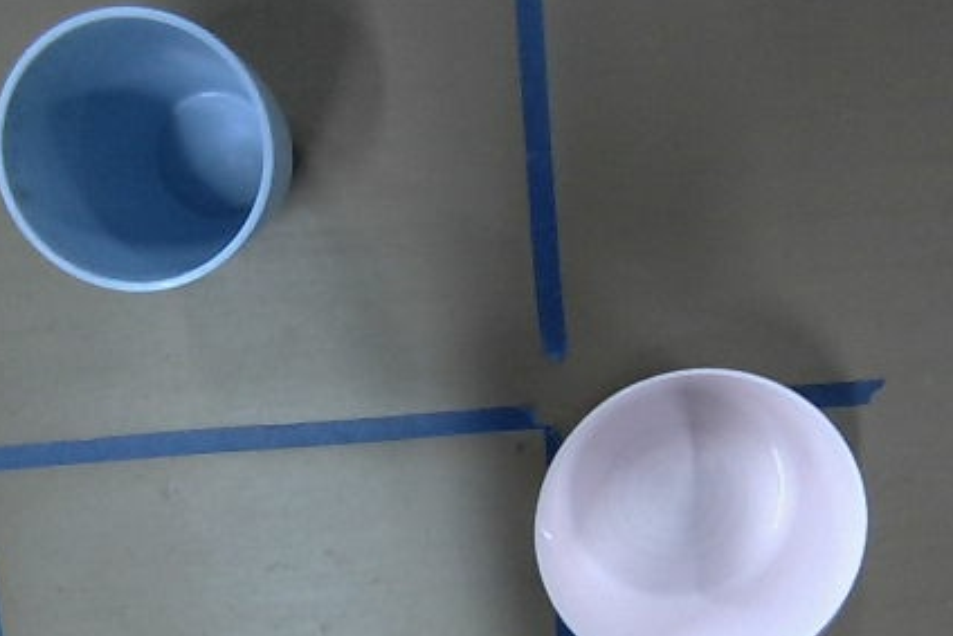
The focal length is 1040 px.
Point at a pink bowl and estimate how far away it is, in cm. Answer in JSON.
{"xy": [702, 522], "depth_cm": 41.7}
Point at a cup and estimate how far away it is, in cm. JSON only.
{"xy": [142, 142], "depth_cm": 38.4}
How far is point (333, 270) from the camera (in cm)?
40.1
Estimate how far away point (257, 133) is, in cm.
39.0
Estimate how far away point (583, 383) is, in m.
0.409
